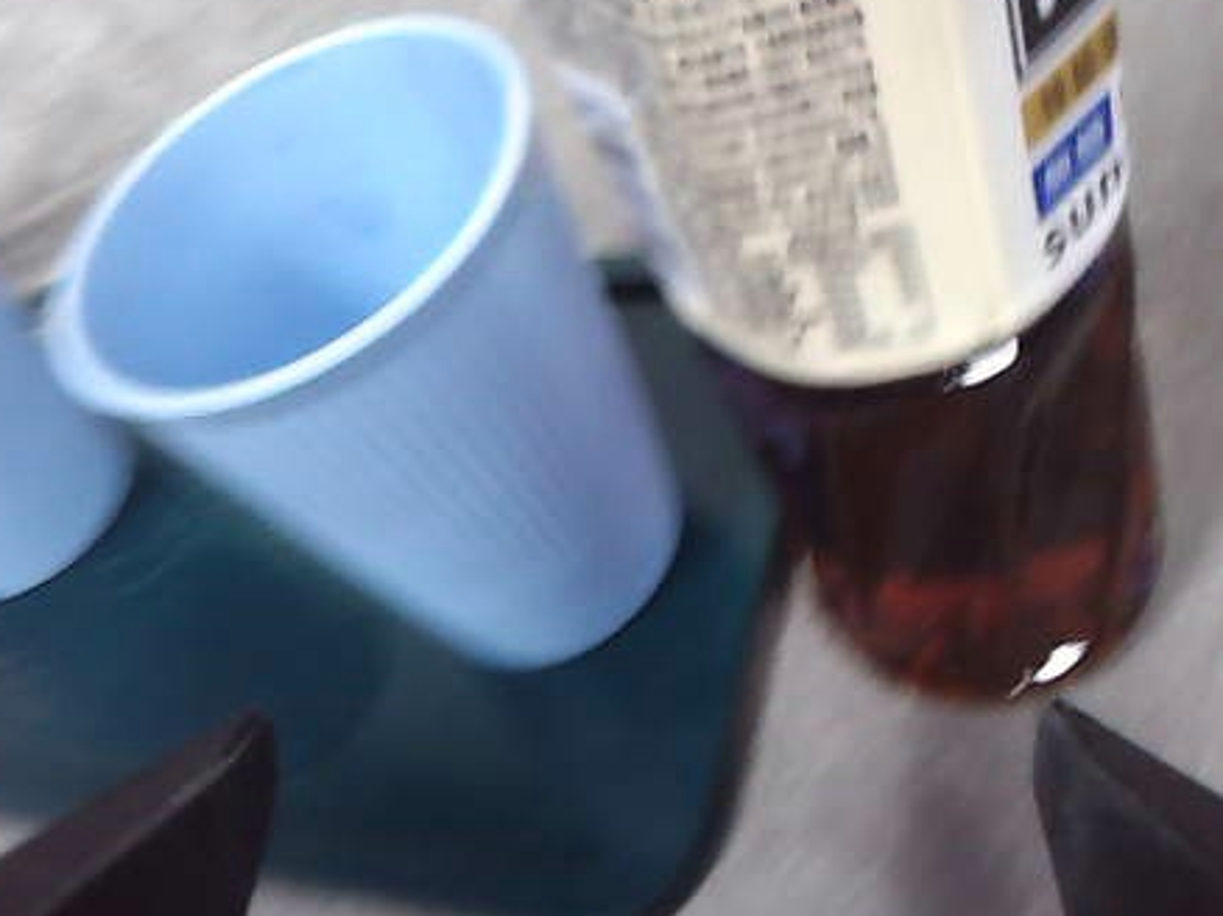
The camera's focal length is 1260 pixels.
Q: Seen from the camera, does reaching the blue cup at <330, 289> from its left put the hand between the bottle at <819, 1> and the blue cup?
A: no
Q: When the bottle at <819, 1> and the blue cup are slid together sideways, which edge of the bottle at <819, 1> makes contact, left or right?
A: left
